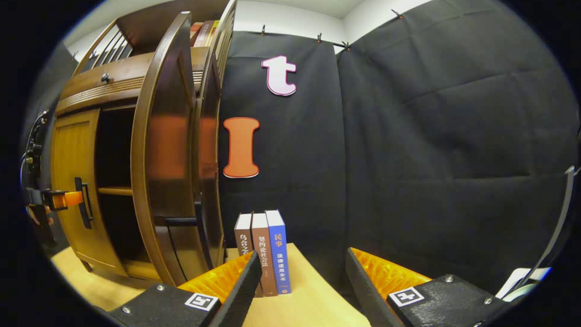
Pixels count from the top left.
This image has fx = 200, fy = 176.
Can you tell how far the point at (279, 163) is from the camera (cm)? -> Roughly 96.0 cm.
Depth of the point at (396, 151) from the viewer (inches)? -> Approximately 29.5 in.
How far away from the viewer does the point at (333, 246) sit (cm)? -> Around 100.4 cm.
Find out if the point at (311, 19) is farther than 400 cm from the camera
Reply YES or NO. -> NO
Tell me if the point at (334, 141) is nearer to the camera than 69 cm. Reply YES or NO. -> NO
